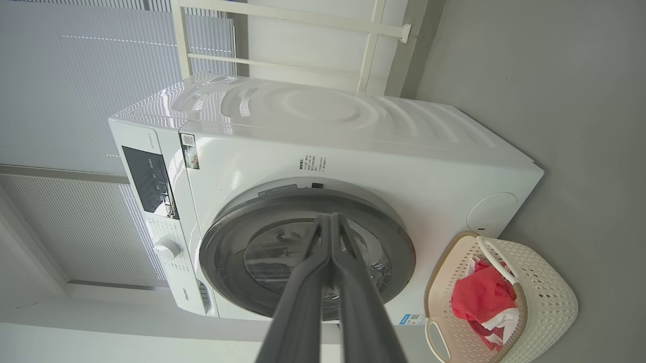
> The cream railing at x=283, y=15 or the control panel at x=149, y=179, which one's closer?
the control panel
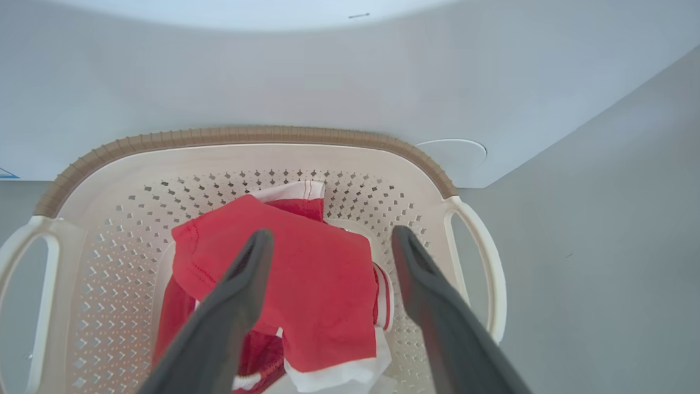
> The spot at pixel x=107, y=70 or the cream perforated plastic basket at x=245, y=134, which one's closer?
the spot at pixel x=107, y=70
